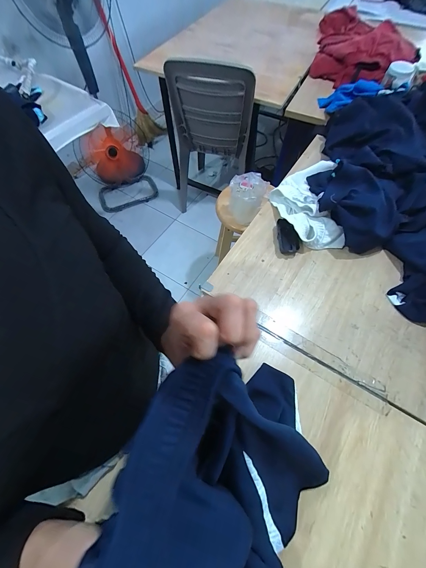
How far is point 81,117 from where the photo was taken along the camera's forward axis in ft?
3.850

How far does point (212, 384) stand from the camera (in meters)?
0.200

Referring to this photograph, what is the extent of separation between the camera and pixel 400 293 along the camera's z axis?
59.2cm

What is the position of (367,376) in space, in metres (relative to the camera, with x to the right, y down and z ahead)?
(0.326, 0.196, 0.516)

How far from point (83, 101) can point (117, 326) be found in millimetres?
1280

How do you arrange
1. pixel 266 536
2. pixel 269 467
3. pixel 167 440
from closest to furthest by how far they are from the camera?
pixel 167 440 → pixel 269 467 → pixel 266 536

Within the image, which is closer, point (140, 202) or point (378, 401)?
point (378, 401)

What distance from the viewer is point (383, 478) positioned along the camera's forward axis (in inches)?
17.23

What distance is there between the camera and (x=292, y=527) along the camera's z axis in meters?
0.396

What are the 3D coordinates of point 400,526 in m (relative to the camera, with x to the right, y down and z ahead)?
(0.314, 0.406, 0.407)

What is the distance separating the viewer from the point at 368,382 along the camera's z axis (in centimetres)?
50.9

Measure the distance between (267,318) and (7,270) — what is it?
0.494m

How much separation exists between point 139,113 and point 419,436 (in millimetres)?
2805

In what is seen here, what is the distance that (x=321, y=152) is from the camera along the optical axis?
34.10 inches

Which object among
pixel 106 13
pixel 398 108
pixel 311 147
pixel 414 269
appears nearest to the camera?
pixel 414 269

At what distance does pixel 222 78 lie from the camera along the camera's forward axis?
3.525 feet

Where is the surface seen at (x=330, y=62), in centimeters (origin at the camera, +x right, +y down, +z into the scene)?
(57.6, -108.0, 119.1)

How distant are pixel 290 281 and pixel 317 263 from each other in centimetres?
9.7

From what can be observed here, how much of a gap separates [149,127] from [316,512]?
2.798m

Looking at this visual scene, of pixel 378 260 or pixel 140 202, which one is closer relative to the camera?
pixel 378 260

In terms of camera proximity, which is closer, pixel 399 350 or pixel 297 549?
pixel 297 549

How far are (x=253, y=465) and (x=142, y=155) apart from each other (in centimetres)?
240.8

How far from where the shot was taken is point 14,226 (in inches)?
6.89
